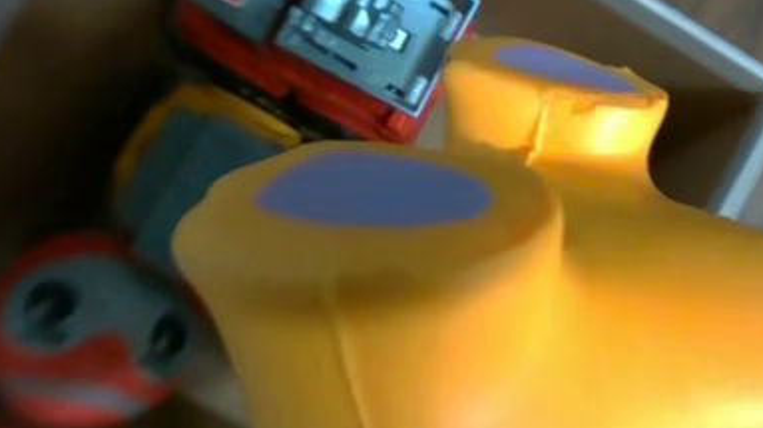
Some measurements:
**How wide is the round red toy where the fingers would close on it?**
5.3 cm

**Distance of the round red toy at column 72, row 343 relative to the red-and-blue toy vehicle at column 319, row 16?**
11.1 cm

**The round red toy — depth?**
17.3 cm

